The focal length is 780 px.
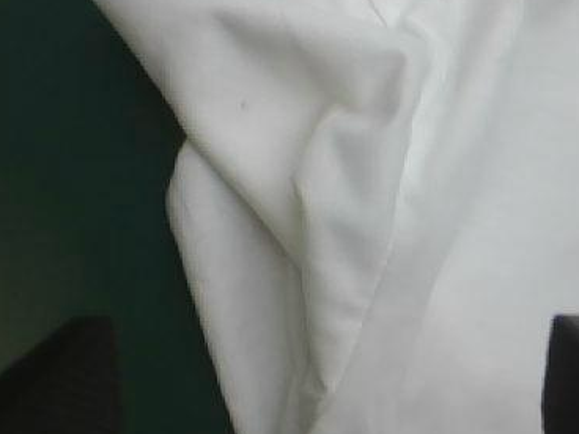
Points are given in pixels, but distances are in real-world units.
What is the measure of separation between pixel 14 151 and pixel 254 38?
90mm

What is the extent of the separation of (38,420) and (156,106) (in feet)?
0.620

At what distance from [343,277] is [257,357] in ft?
0.168

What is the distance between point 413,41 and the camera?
0.261 metres

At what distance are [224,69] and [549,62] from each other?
11.5 centimetres

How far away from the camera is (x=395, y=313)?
10.00 inches

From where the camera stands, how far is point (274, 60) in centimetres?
26.5

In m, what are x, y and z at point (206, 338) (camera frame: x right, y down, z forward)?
(-0.028, 0.041, 0.271)

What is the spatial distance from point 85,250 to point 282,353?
0.076 meters

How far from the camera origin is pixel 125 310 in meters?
0.273

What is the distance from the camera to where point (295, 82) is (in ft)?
0.870

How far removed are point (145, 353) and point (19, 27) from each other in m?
0.120

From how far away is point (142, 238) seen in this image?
0.272 m

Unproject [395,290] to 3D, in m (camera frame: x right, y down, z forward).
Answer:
(0.034, 0.024, 0.252)

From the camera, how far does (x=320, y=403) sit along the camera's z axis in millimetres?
242

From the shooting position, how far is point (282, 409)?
10.53 inches

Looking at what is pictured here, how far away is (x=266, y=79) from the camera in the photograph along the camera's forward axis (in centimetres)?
26.6

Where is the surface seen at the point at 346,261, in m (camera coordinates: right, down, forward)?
(0.017, 0.014, 0.236)
